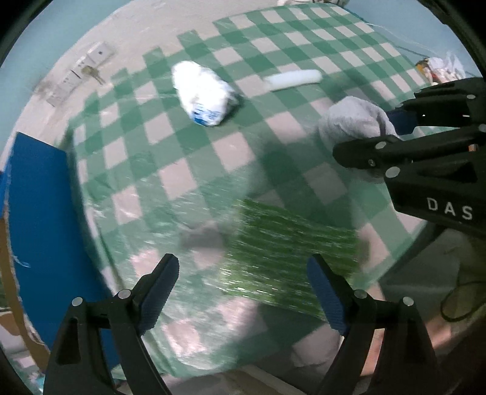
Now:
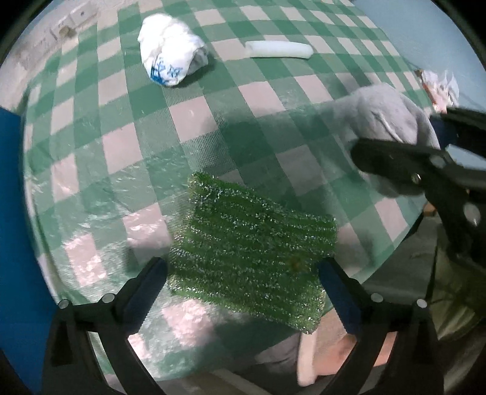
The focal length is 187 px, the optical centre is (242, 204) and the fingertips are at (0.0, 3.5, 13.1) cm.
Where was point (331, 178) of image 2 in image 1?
[351, 187]
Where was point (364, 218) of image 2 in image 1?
[382, 217]
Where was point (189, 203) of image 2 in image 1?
[238, 221]
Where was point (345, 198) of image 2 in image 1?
[364, 203]
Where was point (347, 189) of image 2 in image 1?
[366, 195]
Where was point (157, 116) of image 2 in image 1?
[204, 151]
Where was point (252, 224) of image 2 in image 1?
[286, 236]
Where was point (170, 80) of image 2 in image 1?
[211, 122]
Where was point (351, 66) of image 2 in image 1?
[358, 79]
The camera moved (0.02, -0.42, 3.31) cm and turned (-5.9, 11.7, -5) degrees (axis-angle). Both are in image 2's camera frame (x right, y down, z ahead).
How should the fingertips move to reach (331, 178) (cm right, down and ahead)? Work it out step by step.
Same point in image 1: (351, 187)
Lens distortion: too large to triangulate
Depth ≈ 12.7 cm
Right of the camera ≈ 6.7 cm
Down from the camera ≈ -1.9 cm
From the fingertips = (right, down, depth) - fingertips = (6.7, -1.9, 12.7) - (0.0, 3.5, 13.1) = (6.7, -5.4, -0.4) cm
Would the fingertips close on that exact spot? no
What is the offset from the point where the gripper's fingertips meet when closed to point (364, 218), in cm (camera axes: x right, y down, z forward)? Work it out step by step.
Same point in image 1: (382, 217)
Lens distortion: too large to triangulate
Depth ≈ 12.1 cm
Right of the camera ≈ 9.4 cm
Down from the camera ≈ 1.1 cm
From the fingertips = (right, down, depth) - fingertips = (9.4, 1.1, 12.1) - (0.0, 3.5, 13.1) = (9.4, -2.4, -1.0) cm
Would the fingertips close on that exact spot? no
